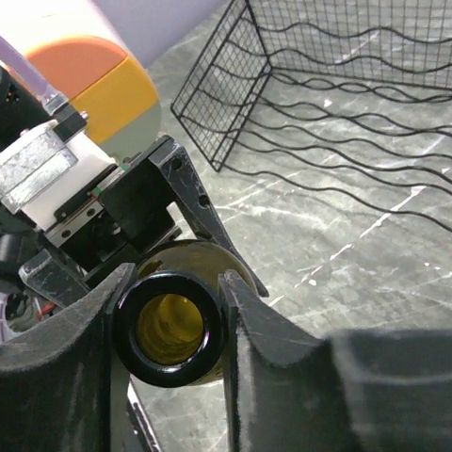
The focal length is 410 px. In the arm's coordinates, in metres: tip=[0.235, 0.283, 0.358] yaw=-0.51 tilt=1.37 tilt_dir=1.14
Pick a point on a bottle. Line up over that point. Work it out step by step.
Bottle: at (169, 319)
Where the gripper would land: (316, 383)
Gap right in the picture ≈ 0.008 m (measured parallel to the ground, though from here the point appears left of the landing spot)
Gap up in the picture ≈ -0.022 m (measured parallel to the ground, though from here the point appears above the landing spot)
Picture right, in the arm's axes = (cos(yaw), sin(yaw)) = (cos(-0.51), sin(-0.51)) = (0.873, -0.488)
Picture up, in the arm's axes = (-sin(yaw), cos(yaw)) = (0.488, 0.873)
Move = gap right * picture right + gap up * picture up = 0.008 * (0.873, -0.488) + (-0.022) * (0.488, 0.873) = (-0.004, -0.023) m
Target = tip + move = (0.235, 0.283) + (-0.004, -0.023) = (0.231, 0.260) m
Length of the move = sqrt((-0.004)^2 + (-0.023)^2) = 0.023 m
Lined up to begin with (within 0.02 m)? 0.023 >= 0.02, so no
